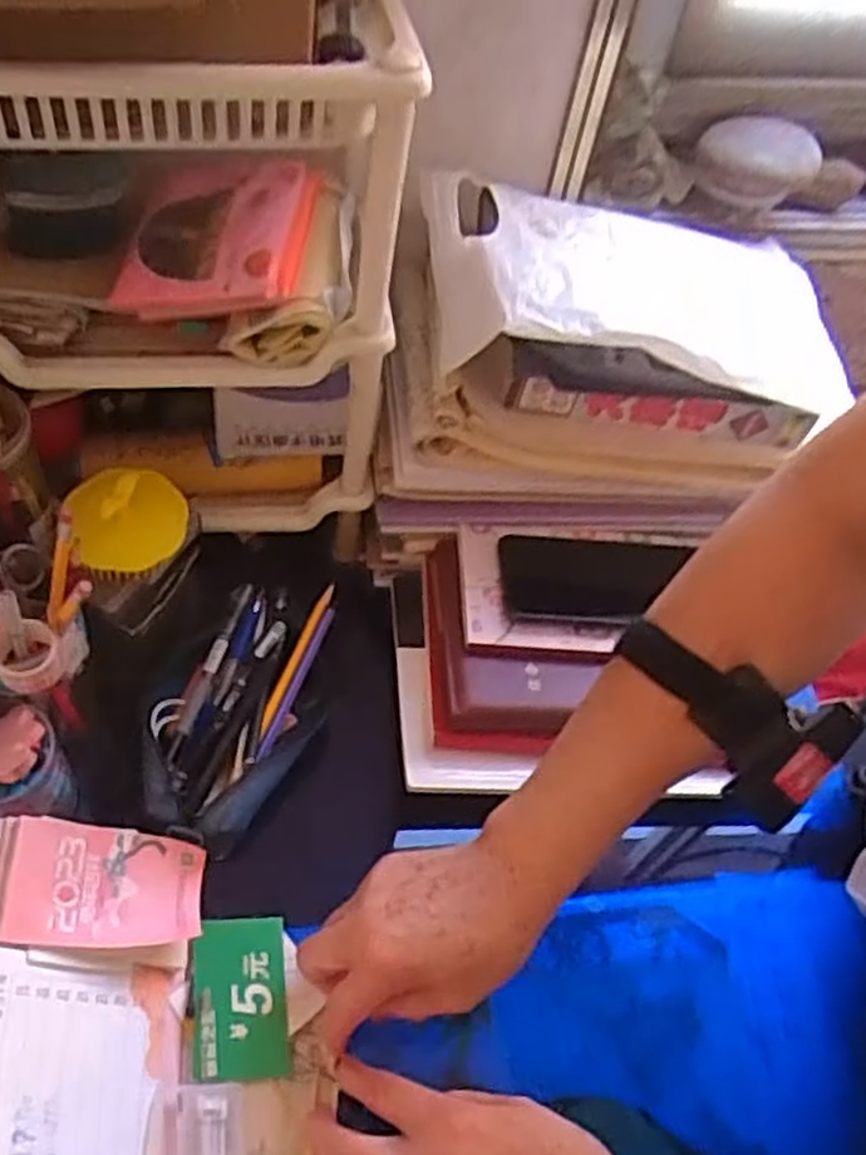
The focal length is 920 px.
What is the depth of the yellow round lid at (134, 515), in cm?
56.7
